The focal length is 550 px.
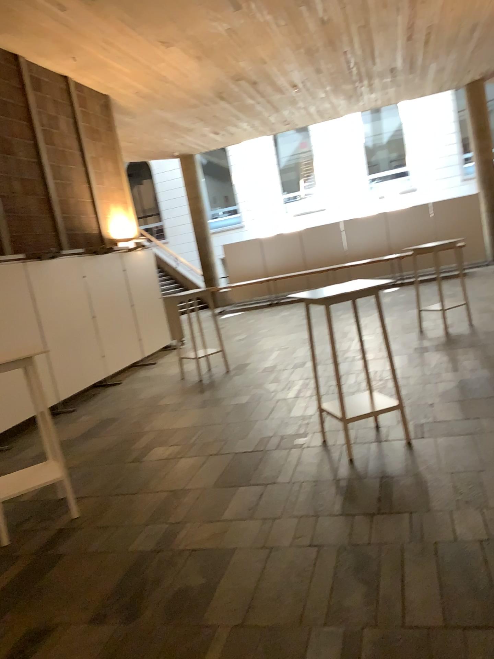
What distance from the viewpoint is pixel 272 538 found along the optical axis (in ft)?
9.94

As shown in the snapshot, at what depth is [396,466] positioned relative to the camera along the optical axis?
3658 mm

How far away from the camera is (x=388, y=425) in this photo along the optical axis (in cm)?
442

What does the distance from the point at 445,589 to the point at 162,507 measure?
194 centimetres

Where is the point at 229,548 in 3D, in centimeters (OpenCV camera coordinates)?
(-9, 124, 300)

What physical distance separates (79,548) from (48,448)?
0.77m

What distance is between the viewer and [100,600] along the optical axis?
8.97 ft

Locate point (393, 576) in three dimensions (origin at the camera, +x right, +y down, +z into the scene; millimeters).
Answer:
(676, 1161, 2504)

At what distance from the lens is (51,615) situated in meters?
2.69

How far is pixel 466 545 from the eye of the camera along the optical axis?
2643 mm

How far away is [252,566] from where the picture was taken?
9.14 ft

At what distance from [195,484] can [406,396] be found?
2121 mm

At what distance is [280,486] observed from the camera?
144 inches

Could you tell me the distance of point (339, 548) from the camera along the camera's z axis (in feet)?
9.24

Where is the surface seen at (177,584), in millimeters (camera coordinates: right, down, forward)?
(-342, 1311, 2744)
